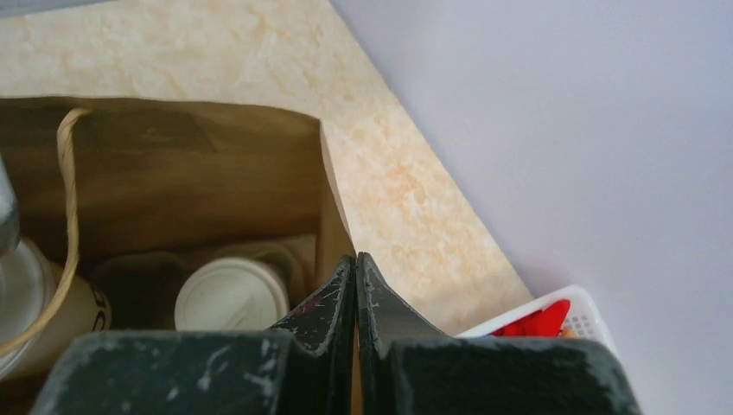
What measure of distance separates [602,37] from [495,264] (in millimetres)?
370

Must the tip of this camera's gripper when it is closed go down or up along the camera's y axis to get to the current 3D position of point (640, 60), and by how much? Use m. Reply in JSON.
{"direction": "up", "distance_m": 0.181}

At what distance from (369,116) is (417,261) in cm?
25.5

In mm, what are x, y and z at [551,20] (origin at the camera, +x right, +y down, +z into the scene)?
(220, -225, 439)

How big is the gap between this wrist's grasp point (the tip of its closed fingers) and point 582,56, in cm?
43.2

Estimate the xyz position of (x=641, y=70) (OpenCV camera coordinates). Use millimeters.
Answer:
(296, -150, 398)

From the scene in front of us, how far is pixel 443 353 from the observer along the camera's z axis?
33 mm

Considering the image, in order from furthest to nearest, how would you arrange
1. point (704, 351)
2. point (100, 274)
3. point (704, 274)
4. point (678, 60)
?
point (704, 351) → point (704, 274) → point (678, 60) → point (100, 274)

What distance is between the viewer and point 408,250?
58.0cm

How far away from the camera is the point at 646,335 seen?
0.540 meters

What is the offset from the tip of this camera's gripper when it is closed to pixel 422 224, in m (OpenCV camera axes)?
(0.094, 0.003, 0.457)

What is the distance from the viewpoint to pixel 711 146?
0.385m

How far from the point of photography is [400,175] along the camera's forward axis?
619mm

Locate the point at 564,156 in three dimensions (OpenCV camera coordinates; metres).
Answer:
(0.269, -0.074, 0.506)

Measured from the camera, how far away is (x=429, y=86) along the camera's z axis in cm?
61.7

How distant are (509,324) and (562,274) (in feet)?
0.528

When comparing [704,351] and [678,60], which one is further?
[704,351]

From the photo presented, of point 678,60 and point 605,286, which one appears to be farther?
point 605,286

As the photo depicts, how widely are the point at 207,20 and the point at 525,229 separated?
59.9 centimetres

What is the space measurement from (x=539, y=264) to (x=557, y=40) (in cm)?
34.9

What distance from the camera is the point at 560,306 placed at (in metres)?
0.524

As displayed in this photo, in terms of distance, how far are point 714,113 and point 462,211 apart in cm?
34.8

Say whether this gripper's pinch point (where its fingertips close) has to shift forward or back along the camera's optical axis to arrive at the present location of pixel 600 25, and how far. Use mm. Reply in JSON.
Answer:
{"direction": "forward", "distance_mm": 257}

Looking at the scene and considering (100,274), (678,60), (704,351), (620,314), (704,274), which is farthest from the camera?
(620,314)

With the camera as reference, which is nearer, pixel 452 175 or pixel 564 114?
pixel 564 114

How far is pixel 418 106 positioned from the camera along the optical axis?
2.142ft

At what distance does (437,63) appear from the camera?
0.585m
